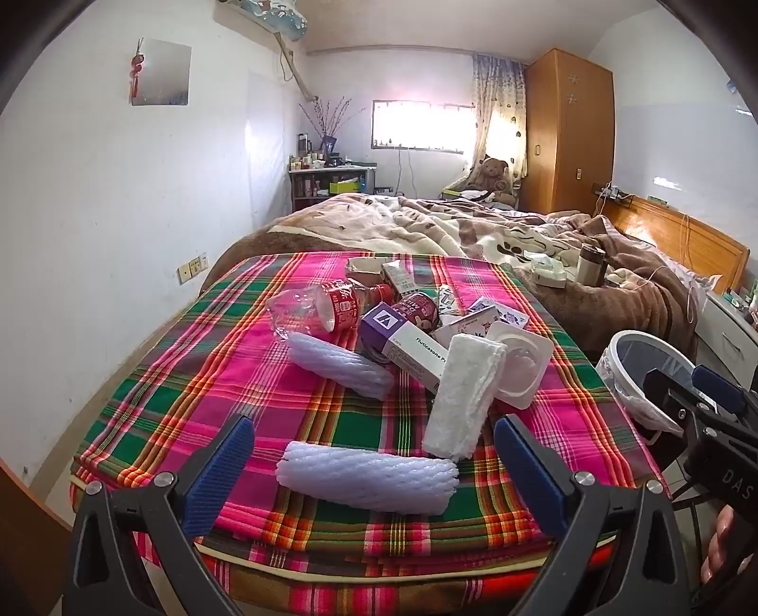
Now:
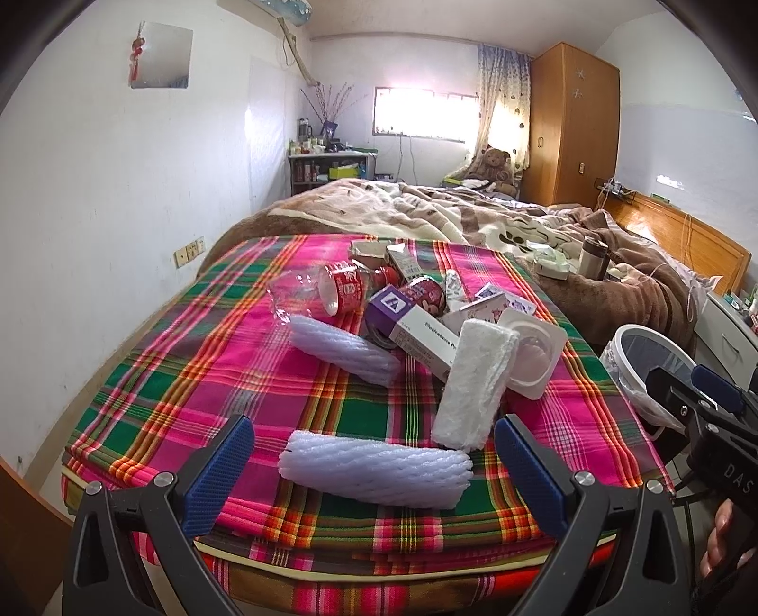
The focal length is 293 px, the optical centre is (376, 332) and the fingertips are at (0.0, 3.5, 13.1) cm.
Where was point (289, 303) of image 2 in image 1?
[288, 320]
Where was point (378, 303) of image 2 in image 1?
[370, 320]
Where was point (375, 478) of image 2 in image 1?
[366, 486]
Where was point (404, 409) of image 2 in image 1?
[396, 421]
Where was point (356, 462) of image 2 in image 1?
[347, 471]
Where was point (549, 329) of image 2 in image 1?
[537, 340]
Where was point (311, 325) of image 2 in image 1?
[309, 342]
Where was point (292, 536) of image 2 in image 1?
[289, 539]
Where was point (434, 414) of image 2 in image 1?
[425, 426]
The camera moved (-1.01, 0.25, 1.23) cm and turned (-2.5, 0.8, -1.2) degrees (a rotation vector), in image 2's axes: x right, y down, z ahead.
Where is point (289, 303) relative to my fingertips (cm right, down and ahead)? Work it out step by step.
Match in image 1: (288, 320)
Lens distortion: small
Corrected for the turn = (288, 320) rotated by (2.5, -0.8, 1.2) degrees = (284, 305)
Shift in x = 284 - 289 = -5 px, too small to triangulate
Depth ≈ 30.0 cm
Right of the camera ≈ -9.2 cm
Down from the camera ≈ -3.2 cm
From the fingertips = (right, down, depth) - fingertips = (-9.2, -3.2, 30.0) - (0.0, 3.5, 13.1) = (-9.2, -6.7, 16.9) cm
Would closing now pinch that exact spot? no
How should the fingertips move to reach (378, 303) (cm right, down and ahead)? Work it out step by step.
Match in image 1: (370, 320)
Lens distortion: small
Corrected for the turn = (370, 320) rotated by (2.5, -0.8, 1.2) degrees = (366, 307)
Shift in x = 366 - 378 = -12 px
Pixels from centre = 366 - 376 = -10 px
Depth = (focal length * move right - pixels from centre * move ahead) / shift = (293 * (-1.01) - (-10) * 1.23) / (-12) = (-295.93 - (-12.3)) / (-12) = -283.63 / (-12) = 23.6 cm
Right of the camera = (x - centre x) * depth / focal length = (378 - 376) * 23.6 / 293 = 0.2 cm
Down from the camera = (y - centre y) * depth / focal length = (303 - 332) * 23.6 / 293 = -2.3 cm
From the fingertips = (right, down, depth) - fingertips = (0.2, -2.3, 23.6) - (0.0, 3.5, 13.1) = (0.2, -5.8, 10.5) cm
Would closing now pinch that exact spot? no
